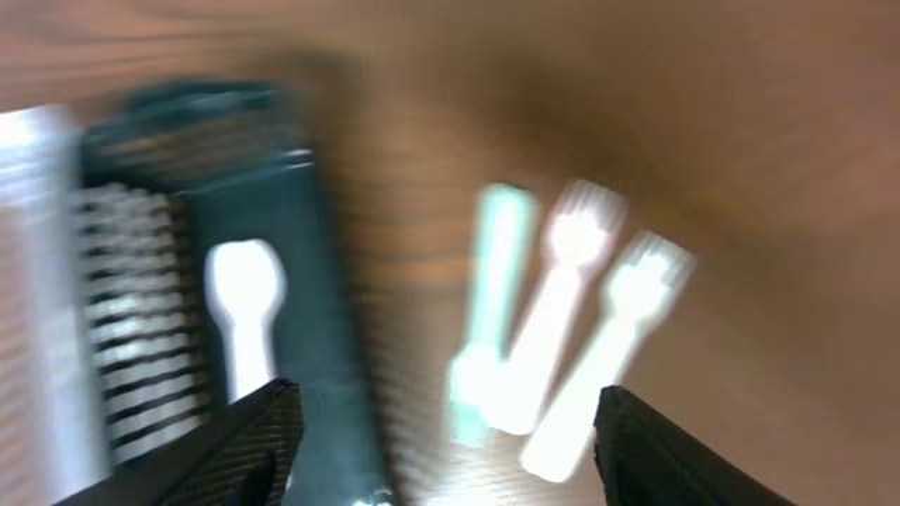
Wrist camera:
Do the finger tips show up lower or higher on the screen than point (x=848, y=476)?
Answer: higher
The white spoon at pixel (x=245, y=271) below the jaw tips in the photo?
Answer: no
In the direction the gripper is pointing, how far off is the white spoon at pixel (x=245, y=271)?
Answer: 189 mm
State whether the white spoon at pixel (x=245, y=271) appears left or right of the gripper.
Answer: left
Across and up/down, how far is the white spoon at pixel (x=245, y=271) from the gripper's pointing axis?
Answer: 131 mm left, 63 mm down
